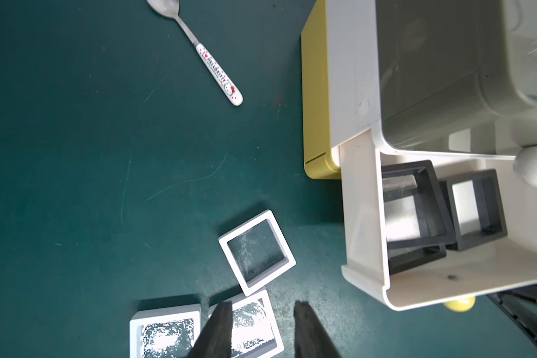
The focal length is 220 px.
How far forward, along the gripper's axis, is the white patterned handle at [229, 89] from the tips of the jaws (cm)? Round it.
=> 23 cm.
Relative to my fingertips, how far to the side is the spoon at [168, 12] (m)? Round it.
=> I'd say 0.12 m left.
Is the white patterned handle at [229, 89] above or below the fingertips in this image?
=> The white patterned handle at [229, 89] appears above the fingertips in the image.
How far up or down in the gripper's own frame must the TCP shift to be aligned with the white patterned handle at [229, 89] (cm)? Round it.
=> Shift 7 cm up.
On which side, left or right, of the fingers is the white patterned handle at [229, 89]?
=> left
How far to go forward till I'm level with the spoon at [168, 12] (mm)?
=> Roughly 263 mm ahead of the tips.
